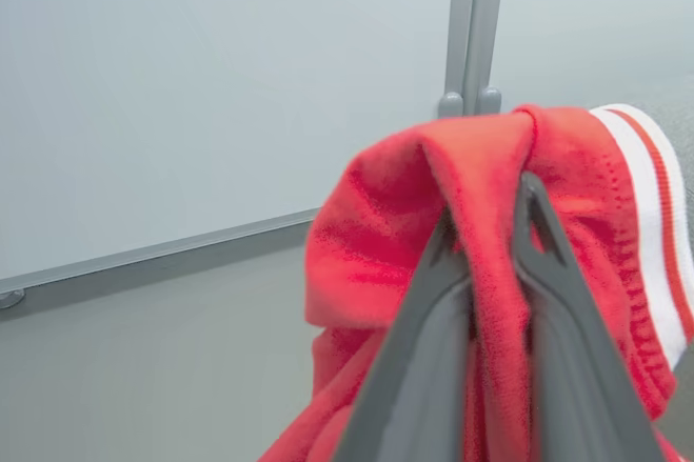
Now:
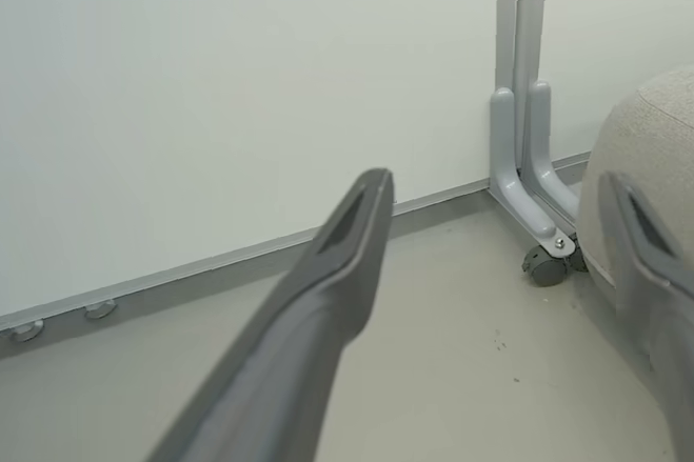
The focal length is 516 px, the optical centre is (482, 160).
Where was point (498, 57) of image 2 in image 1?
[449, 60]
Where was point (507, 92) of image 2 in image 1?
[456, 96]
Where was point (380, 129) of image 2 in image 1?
[321, 126]
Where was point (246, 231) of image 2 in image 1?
[171, 224]
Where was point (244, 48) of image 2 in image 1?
[176, 33]
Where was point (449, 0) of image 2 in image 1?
out of view
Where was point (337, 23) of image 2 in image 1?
[279, 14]
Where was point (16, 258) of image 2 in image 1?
out of view
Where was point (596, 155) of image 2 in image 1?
hidden
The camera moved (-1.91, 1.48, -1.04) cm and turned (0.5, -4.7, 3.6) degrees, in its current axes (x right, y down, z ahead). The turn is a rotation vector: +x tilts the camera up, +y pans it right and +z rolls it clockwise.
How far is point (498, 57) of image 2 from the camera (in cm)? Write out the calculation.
Same point in image 1: (449, 60)
Lens distortion: small
With the camera's turn undone = (449, 60) rotated by (-0.5, 4.7, -3.6) degrees = (485, 66)
Disparity in x = 485 - 498 = -13 px
Pixels from centre = 485 - 482 = 3 px
Depth = (focal length * move right - pixels from centre * move ahead) / disparity = (516 * (-1.91) - 3 * (-1.04)) / (-13) = (-985.56 - (-3.12)) / (-13) = -982.44 / (-13) = 75.6 cm
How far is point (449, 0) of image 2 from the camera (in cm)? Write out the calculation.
Same point in image 1: out of view, so can't triangulate
Depth ≈ 67.8 cm
